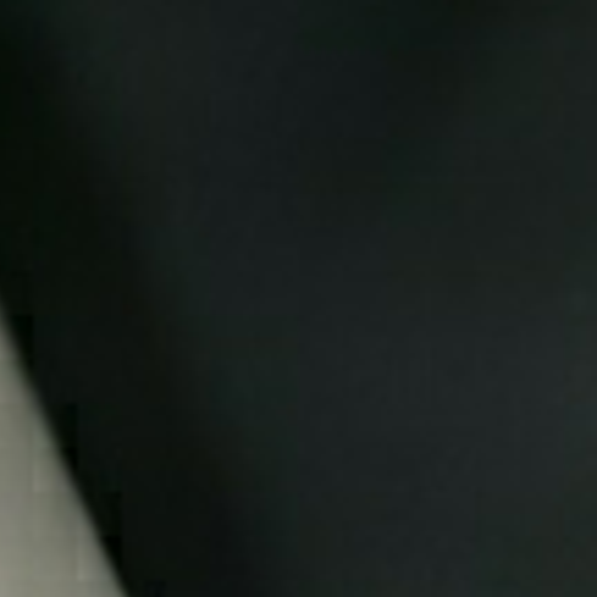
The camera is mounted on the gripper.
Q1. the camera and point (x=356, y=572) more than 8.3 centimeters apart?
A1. Yes

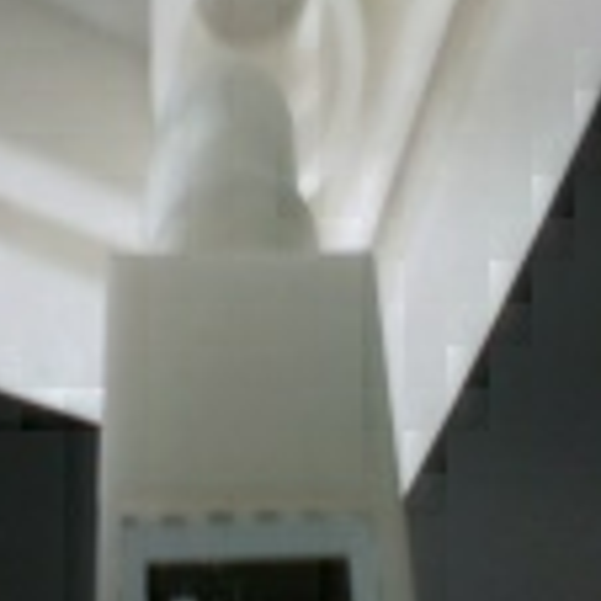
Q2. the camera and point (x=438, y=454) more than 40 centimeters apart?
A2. No

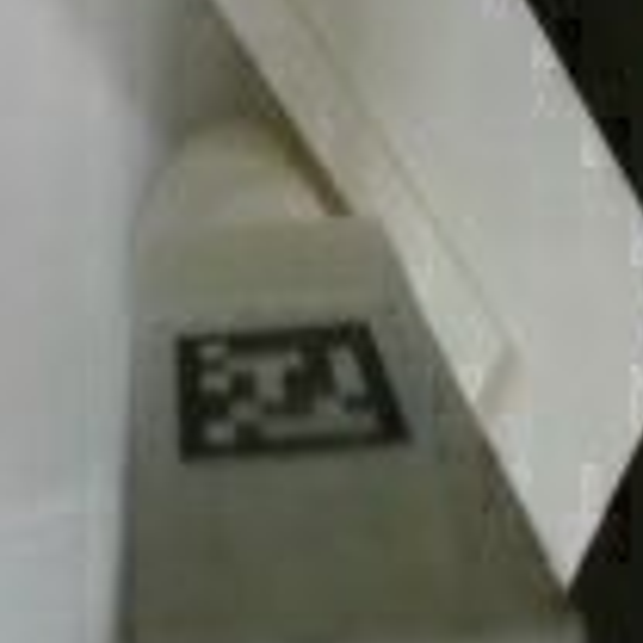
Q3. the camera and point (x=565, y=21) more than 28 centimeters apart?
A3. No

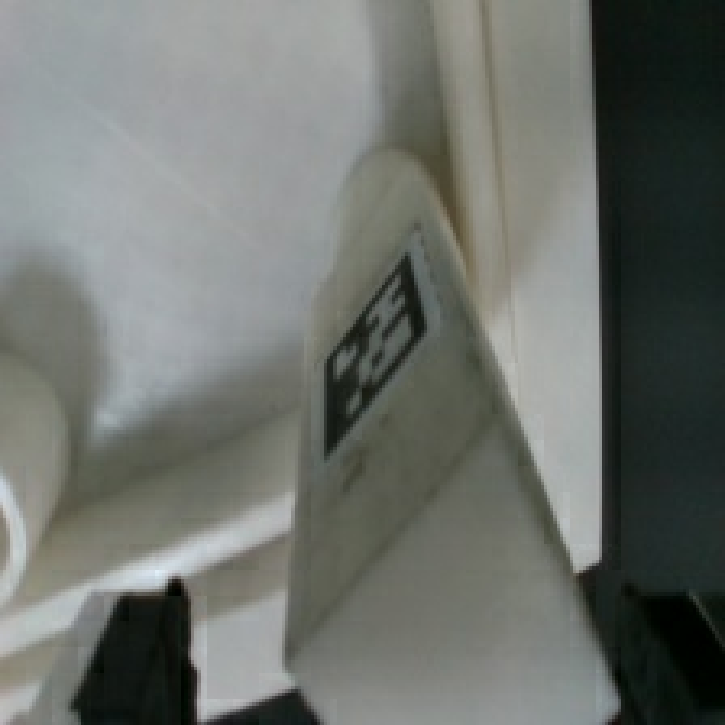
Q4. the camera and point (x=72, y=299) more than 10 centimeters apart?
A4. Yes

